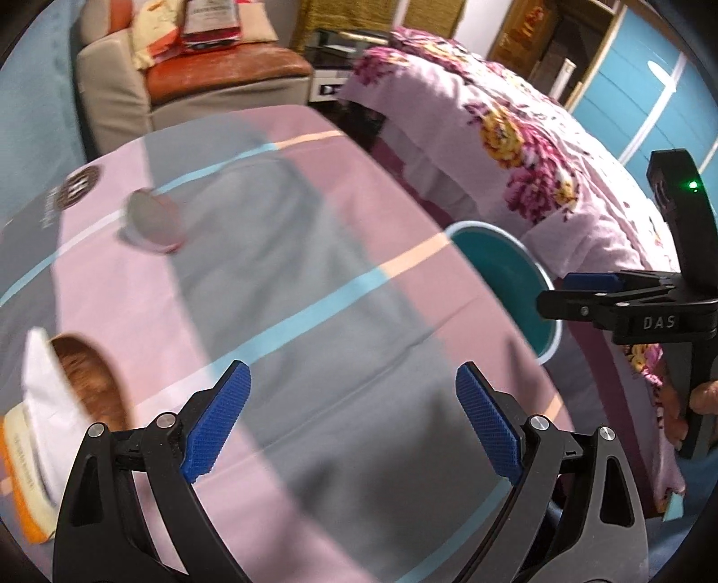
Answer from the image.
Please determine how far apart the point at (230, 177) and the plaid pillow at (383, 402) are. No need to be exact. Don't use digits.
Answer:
no plaid pillow in view
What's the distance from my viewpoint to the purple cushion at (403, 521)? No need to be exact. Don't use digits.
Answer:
purple cushion not visible
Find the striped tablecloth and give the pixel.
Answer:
(314, 314)
